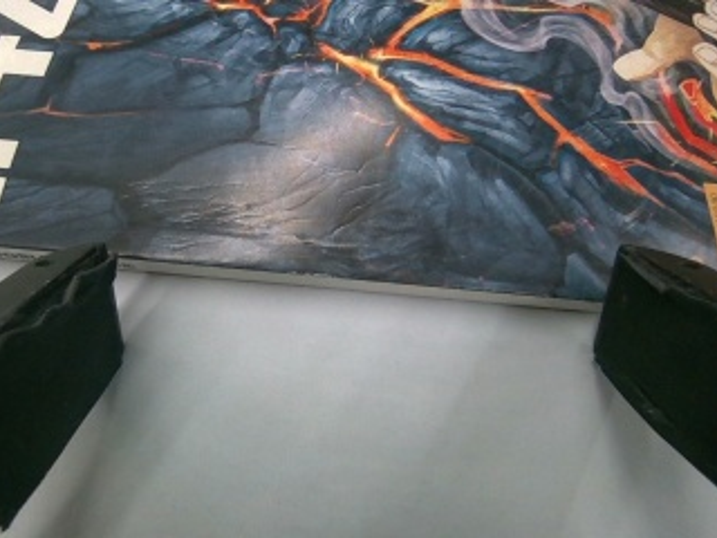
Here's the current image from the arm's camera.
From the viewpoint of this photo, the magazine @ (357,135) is 4 inches away.
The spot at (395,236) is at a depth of 4 inches.
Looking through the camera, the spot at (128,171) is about 4 inches away.
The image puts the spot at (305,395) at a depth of 4 inches.
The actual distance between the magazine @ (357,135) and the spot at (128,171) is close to 2 inches.
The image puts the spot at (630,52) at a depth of 5 inches.
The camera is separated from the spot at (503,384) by 4 inches.
